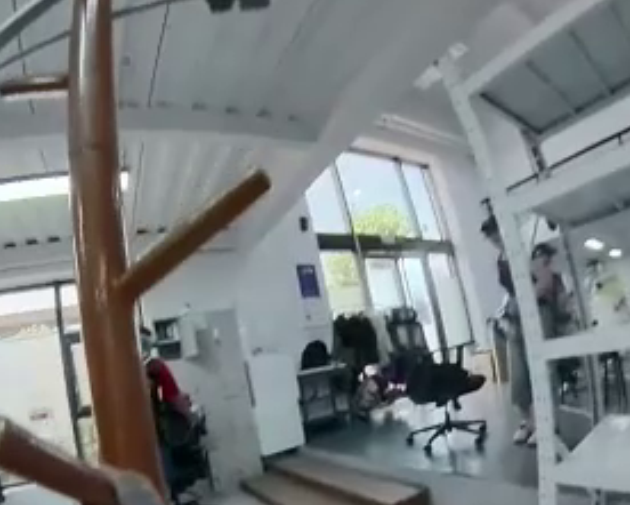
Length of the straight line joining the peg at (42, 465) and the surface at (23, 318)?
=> Approximately 403.0 centimeters
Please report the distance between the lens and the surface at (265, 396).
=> Approximately 308.8 centimeters
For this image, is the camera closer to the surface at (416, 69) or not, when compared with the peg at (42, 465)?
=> No
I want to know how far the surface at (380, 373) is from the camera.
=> Approximately 412.5 centimeters
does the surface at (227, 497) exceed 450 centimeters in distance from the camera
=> No
